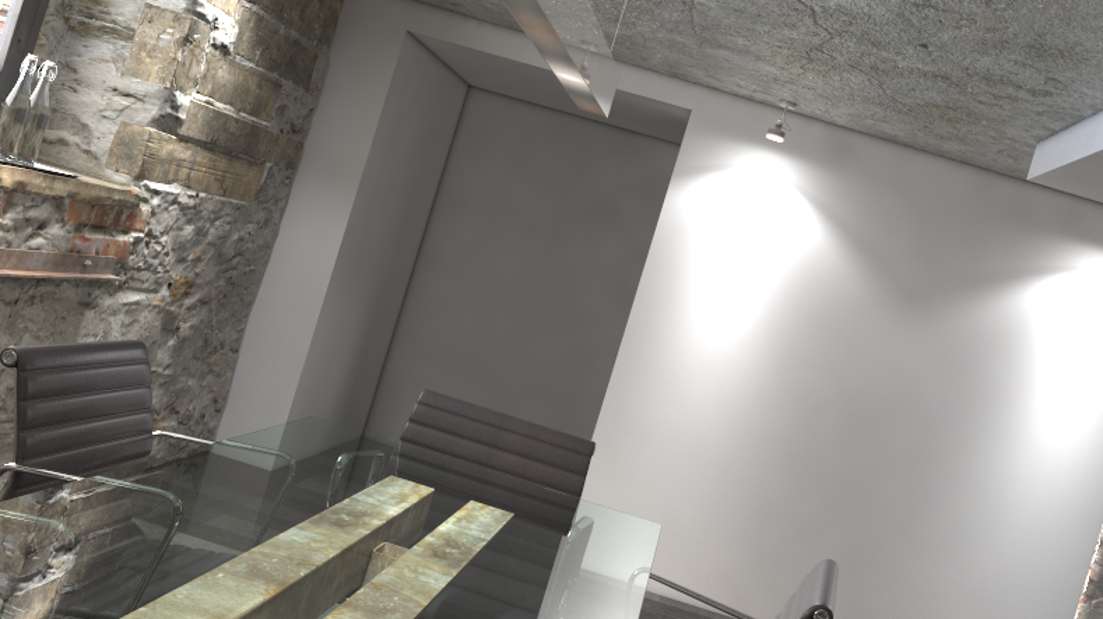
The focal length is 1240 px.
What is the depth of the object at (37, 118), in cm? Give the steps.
Opposite edges: (50, 60), (27, 162)
True size: about 29.4 cm
Size in the image = sqrt((50 - 27)^2 + (162 - 60)^2) = 105 px
Depth = focal length * true size / size in the image = 1240 * 29.4 / 105 = 347.2 cm
